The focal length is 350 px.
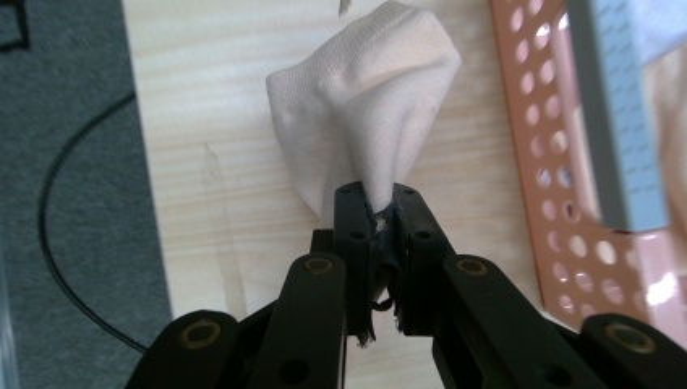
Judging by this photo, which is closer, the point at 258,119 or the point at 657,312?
the point at 657,312

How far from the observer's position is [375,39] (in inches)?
4.61

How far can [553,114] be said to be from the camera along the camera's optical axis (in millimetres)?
149

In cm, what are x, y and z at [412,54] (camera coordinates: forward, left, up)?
(11.9, -2.3, 4.8)

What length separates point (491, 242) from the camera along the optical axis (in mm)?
186

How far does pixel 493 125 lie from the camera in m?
0.186

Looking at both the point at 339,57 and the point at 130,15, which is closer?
the point at 339,57

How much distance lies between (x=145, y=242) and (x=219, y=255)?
2.367 feet

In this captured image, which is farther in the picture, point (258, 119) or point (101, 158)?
point (101, 158)

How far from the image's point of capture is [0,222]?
772 mm

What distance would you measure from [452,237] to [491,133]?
59 millimetres

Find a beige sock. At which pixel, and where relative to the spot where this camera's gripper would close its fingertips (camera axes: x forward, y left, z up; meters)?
(365, 119), offset (-0.006, 0.003, 0.031)

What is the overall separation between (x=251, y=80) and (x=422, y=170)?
0.325 ft

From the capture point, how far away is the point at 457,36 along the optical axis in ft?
0.608

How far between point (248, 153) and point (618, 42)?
151 mm

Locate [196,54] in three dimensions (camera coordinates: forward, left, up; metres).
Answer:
(0.177, 0.074, 0.071)

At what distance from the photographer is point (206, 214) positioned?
0.177 metres

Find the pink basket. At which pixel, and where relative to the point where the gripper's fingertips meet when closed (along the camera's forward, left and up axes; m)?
[569,195], offset (0.034, -0.086, 0.007)

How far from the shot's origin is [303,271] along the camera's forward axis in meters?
0.071
